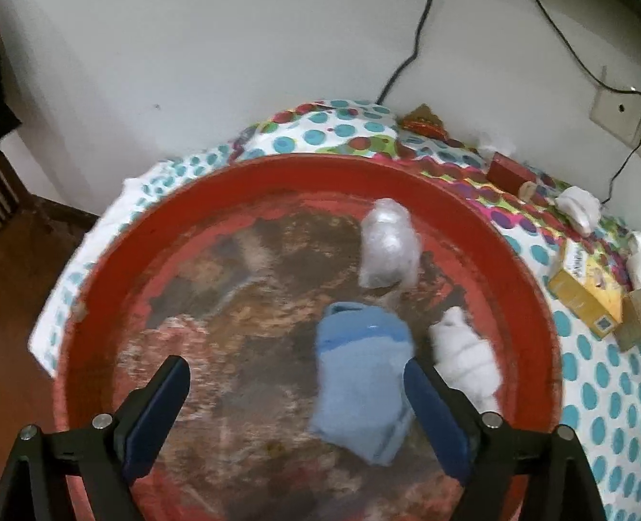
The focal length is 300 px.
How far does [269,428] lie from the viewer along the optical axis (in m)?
0.147

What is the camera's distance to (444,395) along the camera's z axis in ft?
0.265

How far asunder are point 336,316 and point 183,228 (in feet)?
0.530

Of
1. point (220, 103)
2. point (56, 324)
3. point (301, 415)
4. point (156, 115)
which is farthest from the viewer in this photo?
point (156, 115)

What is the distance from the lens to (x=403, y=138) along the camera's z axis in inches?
13.70

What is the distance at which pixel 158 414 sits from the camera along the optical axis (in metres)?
0.072

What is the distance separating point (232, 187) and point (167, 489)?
23.9 cm

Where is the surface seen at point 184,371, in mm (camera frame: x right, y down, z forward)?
(-50, 41, 95)

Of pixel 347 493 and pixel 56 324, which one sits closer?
pixel 347 493

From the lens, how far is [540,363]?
143 millimetres

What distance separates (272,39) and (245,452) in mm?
475

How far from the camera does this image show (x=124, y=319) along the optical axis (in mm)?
185

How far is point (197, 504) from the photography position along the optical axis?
0.113m

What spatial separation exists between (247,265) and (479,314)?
17.9cm

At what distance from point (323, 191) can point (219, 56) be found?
334 millimetres

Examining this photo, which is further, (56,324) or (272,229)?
(56,324)

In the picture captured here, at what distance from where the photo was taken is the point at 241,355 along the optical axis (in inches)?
6.90

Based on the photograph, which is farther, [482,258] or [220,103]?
[220,103]

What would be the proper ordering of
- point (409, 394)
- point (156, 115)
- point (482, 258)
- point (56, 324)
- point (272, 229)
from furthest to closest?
point (156, 115) > point (56, 324) > point (272, 229) > point (482, 258) > point (409, 394)

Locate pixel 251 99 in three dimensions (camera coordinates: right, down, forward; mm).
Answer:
(-109, -270, 430)

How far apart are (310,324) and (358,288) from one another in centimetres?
4.4

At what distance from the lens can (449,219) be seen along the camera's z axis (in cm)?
22.7

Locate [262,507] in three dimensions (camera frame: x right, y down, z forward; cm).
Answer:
(-2.8, 13.3, 11.6)
